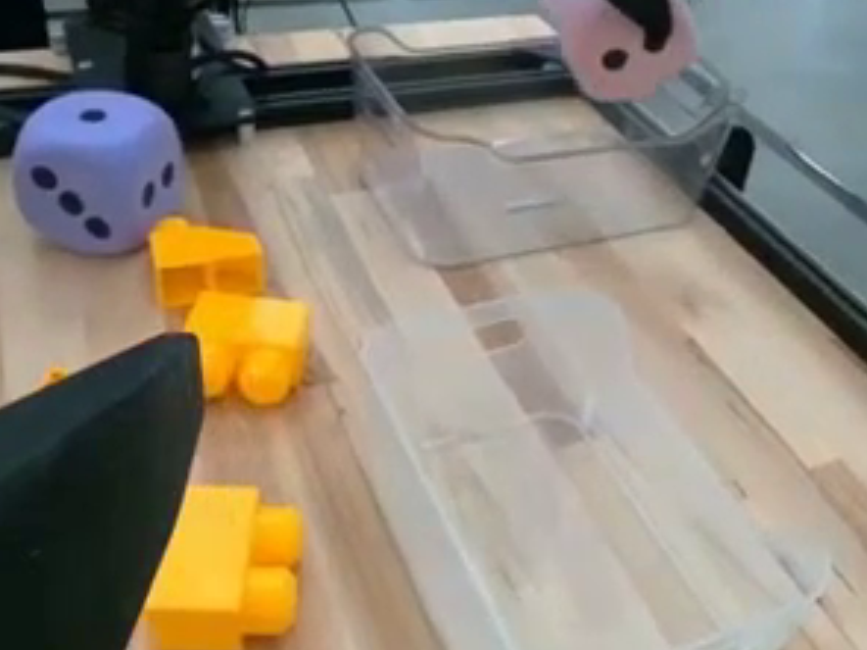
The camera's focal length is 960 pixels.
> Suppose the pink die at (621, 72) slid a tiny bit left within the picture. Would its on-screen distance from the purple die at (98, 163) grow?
No
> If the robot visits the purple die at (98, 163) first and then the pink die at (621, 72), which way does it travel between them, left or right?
Right
